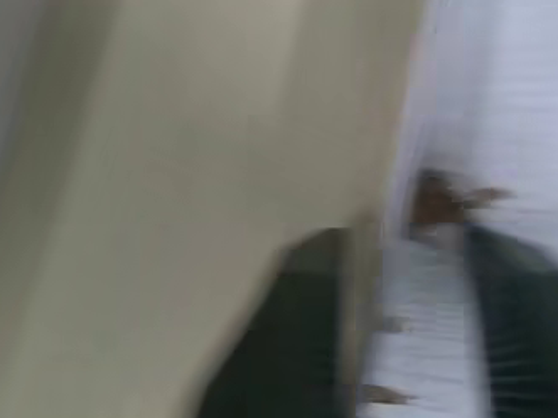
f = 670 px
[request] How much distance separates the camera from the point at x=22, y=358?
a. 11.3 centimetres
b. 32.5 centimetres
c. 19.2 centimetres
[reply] a.
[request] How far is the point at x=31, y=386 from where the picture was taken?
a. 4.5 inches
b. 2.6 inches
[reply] a.
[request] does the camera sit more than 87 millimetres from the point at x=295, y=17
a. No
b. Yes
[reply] b.
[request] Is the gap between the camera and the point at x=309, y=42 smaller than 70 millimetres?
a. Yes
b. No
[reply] b.
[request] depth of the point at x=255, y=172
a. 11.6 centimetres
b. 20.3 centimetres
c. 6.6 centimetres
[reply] a.
